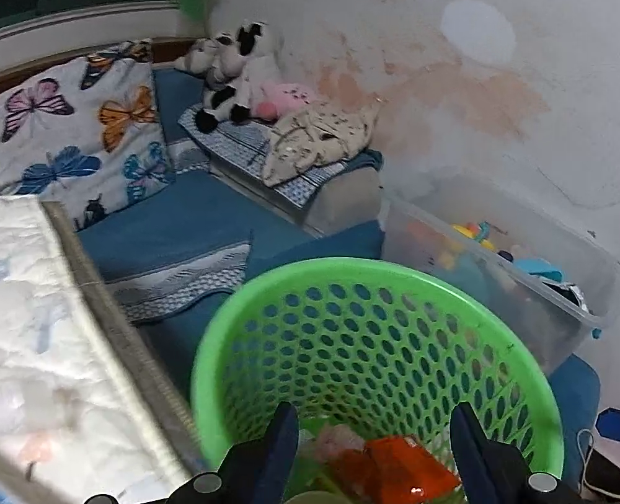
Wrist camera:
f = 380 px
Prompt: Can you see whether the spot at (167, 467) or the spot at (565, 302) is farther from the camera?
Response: It's the spot at (565, 302).

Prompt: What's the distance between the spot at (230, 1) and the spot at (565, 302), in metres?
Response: They're about 1.522 m apart.

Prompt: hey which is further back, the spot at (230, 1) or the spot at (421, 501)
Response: Probably the spot at (230, 1).

